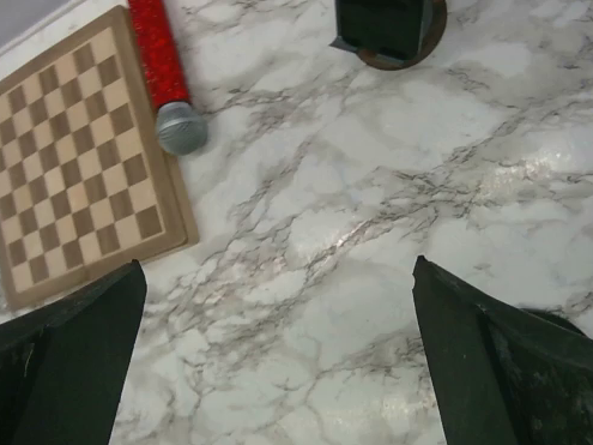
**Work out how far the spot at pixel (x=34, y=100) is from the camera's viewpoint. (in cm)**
58.0 centimetres

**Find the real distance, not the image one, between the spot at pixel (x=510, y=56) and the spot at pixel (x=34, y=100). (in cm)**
54.4 centimetres

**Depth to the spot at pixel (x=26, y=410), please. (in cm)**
8.6 centimetres

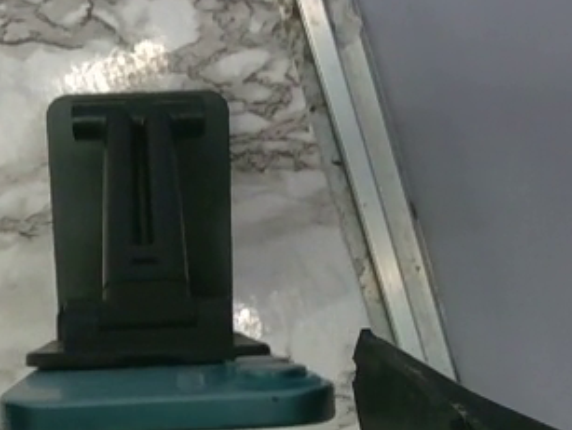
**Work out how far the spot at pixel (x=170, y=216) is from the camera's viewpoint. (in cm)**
23.1 centimetres

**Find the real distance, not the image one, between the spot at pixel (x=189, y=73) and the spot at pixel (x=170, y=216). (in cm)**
7.9 centimetres

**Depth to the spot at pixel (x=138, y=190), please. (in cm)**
23.9 centimetres

